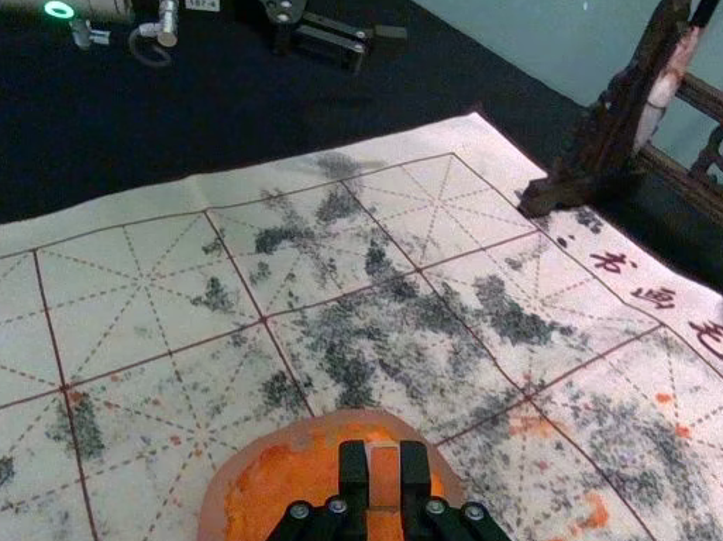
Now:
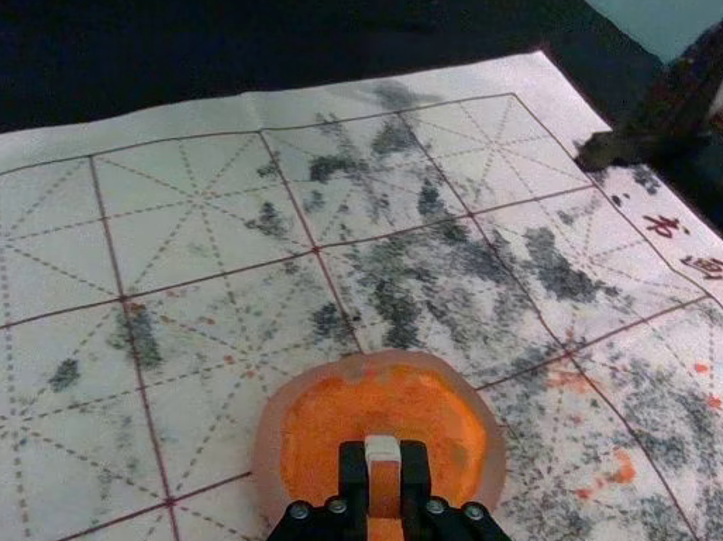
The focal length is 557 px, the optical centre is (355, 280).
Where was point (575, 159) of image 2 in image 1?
[518, 208]
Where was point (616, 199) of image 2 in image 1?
[562, 241]
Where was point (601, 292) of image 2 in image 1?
[555, 332]
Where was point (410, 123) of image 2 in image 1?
[354, 189]
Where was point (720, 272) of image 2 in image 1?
[671, 301]
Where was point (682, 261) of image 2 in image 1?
[633, 294]
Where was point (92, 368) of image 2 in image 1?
[29, 464]
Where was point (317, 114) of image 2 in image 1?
[262, 190]
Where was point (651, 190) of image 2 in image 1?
[595, 230]
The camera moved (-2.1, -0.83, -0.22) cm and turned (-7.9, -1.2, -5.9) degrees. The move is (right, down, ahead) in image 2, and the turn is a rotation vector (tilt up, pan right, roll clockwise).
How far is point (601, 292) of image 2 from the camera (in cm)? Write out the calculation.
Same point in image 1: (555, 332)
Lens distortion: small
With the camera's turn undone = (555, 332) rotated by (7.9, 1.2, 5.9) degrees = (565, 276)
Disparity in x = 565 − 601 = -36 px
Pixels from centre = 565 − 355 = 210 px
Depth = (focal length × move right − pixels from centre × move ahead) / disparity = (557 × (-2.1) − 210 × (-0.22)) / (-36) = (-1169.7 − (-46.2)) / (-36) = -1123.5 / (-36) = 31.2 cm
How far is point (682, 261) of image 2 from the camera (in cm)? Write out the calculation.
Same point in image 1: (633, 294)
Lens distortion: small
With the camera's turn undone = (633, 294) rotated by (7.9, 1.2, 5.9) degrees = (649, 246)
Disparity in x = 649 − 682 = -33 px
Pixels from centre = 649 − 355 = 294 px
Depth = (focal length × move right − pixels from centre × move ahead) / disparity = (557 × (-2.1) − 294 × (-0.22)) / (-33) = (-1169.7 − (-64.68)) / (-33) = -1105.02 / (-33) = 33.5 cm
